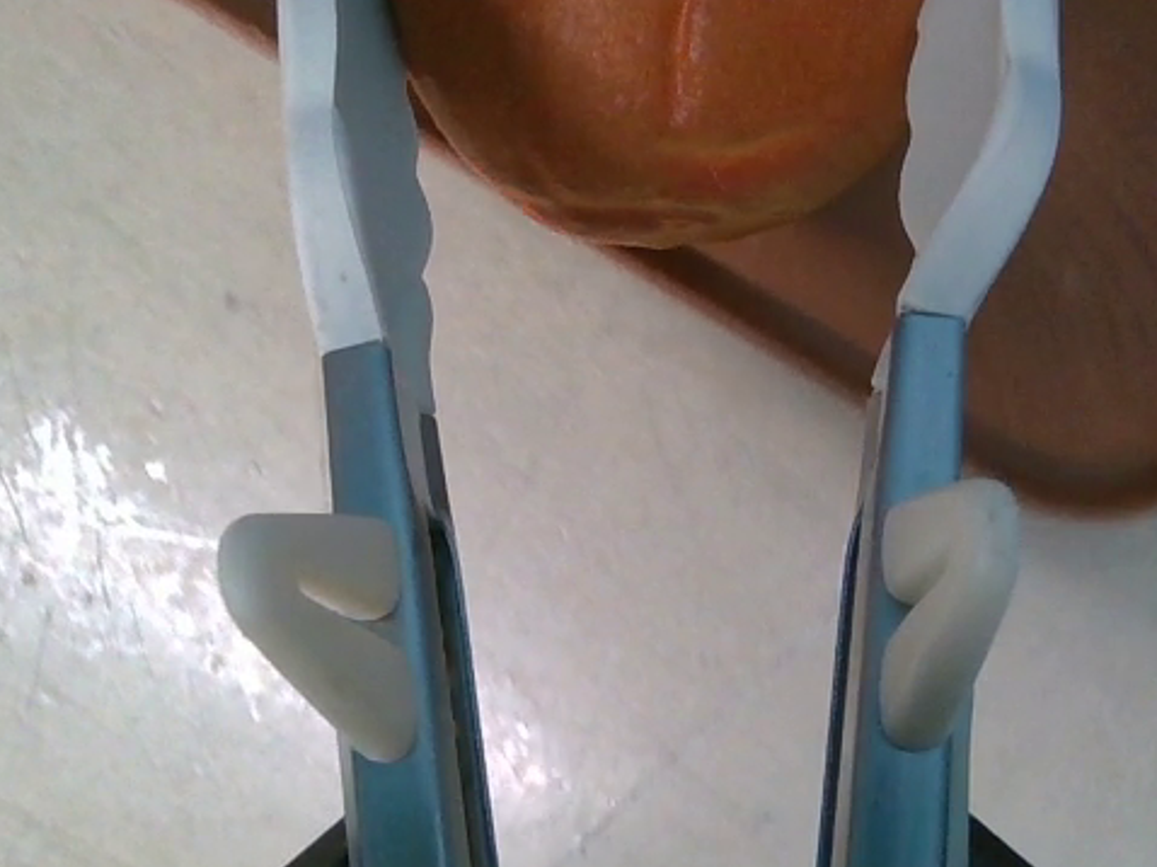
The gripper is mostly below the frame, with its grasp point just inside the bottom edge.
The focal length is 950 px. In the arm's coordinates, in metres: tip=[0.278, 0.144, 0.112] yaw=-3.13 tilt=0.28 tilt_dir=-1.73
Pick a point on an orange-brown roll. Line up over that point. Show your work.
Orange-brown roll: pixel (645, 78)
Going straight down, the gripper lands at: (632, 572)
Gap right in the picture ≈ 0.001 m
Gap up in the picture ≈ 0.080 m
Picture right, in the arm's axes = (cos(yaw), sin(yaw)) = (cos(-3.13), sin(-3.13)) = (-1.000, -0.012)
Picture up, in the arm's axes = (-sin(yaw), cos(yaw)) = (0.012, -1.000)
Move = gap right × picture right + gap up × picture up = 0.001 × (-1.000, -0.012) + 0.080 × (0.012, -1.000) = (0.000, -0.080) m
Target = tip + move = (0.278, 0.144) + (0.000, -0.080) = (0.278, 0.064) m
Distance to move = √(0.000² + (-0.080)²) = 0.080 m
Lined up before the move (within 0.02 m)? 0.080 ≥ 0.02, so no
